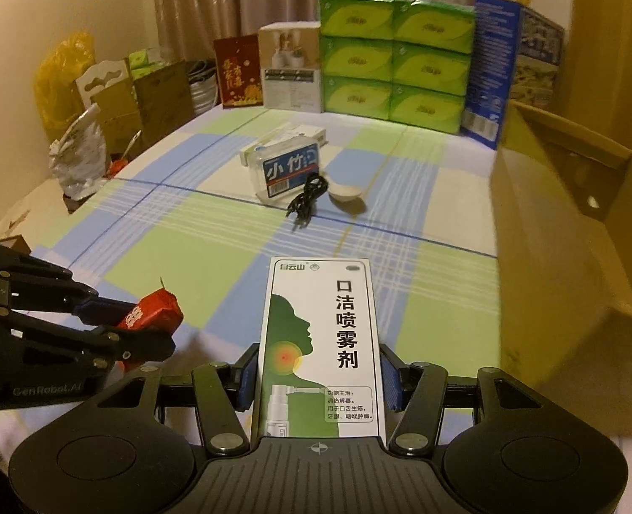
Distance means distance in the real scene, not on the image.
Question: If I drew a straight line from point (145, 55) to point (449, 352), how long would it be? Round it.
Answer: That's roughly 152 cm.

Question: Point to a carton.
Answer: (564, 236)

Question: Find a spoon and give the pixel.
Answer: I can't tell, because I don't see any spoon.

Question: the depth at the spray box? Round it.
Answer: It's 12 cm away.

